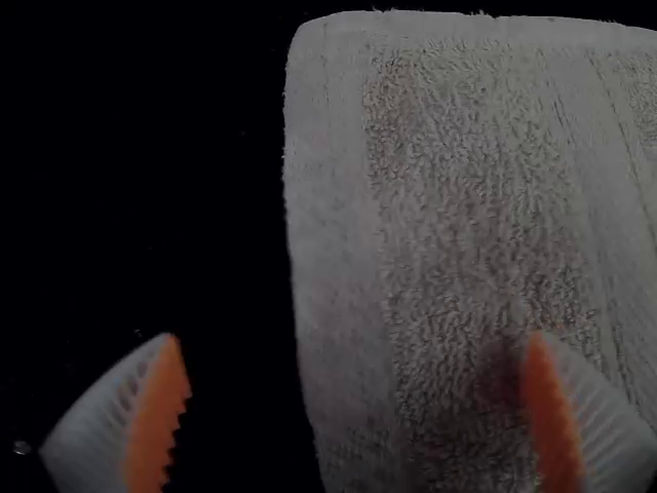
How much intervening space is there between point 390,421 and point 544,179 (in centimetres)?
6.7

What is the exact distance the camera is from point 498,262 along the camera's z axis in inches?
4.82

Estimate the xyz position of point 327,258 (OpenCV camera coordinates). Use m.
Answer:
(-0.006, 0.000, 0.122)

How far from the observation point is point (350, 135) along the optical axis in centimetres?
13.0

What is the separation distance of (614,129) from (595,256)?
1.47 inches

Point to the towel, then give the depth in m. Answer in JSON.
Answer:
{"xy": [462, 227], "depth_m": 0.124}

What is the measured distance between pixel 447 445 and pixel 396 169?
0.207 feet

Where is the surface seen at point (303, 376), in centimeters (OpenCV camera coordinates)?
(-1.1, 2.5, 11.4)

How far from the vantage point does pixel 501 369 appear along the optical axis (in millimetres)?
121

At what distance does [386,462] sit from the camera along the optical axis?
11.2cm

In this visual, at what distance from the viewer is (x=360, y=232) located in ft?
0.405

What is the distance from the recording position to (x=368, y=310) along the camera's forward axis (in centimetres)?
11.9

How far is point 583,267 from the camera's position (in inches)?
4.82

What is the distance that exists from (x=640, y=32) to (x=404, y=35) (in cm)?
7.8

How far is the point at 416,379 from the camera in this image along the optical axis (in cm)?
11.8
